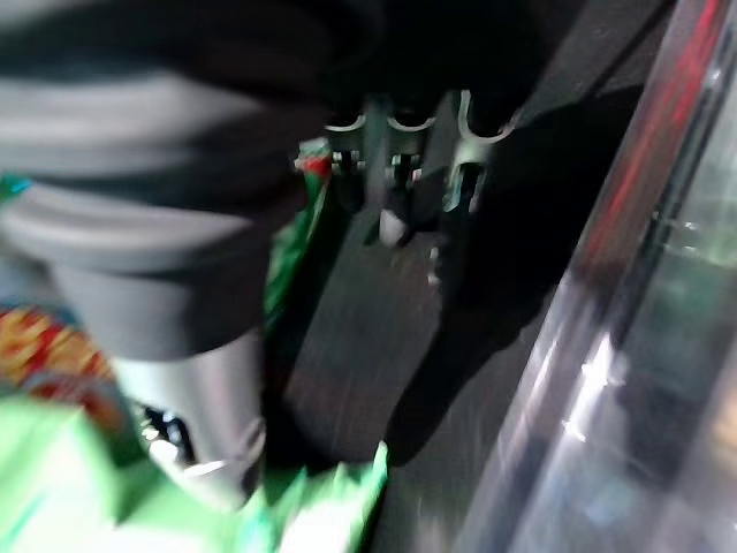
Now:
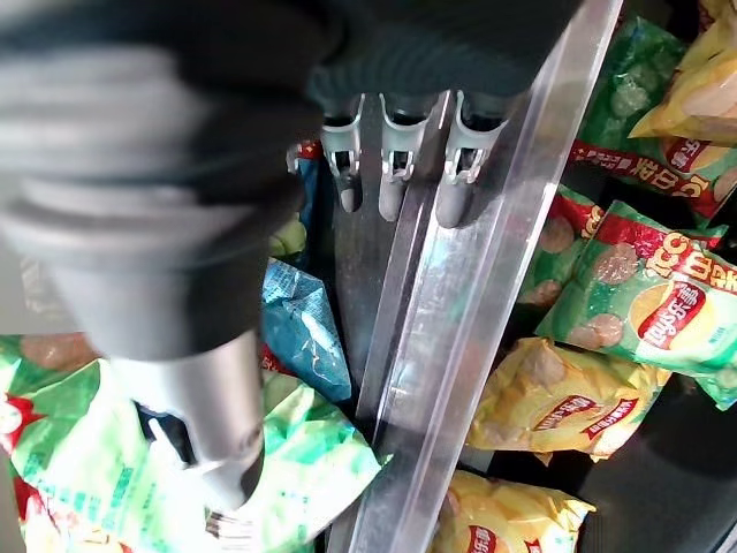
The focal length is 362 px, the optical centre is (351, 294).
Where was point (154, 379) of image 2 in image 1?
on the gripper
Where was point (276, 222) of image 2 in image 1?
on the gripper
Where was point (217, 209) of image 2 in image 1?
on the gripper
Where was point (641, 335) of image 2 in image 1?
out of view
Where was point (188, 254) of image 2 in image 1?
on the gripper
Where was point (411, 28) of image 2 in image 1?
on the gripper
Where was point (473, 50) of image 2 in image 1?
on the gripper
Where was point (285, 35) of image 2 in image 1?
on the gripper
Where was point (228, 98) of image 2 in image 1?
on the gripper
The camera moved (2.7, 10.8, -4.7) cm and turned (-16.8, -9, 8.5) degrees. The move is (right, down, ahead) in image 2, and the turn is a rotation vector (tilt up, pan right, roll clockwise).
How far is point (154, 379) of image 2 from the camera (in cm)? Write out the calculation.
In image 1: it moves with the camera, so can't triangulate
Depth ≈ 6.4 cm
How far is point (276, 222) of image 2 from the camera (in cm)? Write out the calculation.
In image 1: it moves with the camera, so can't triangulate
Depth ≈ 6.0 cm
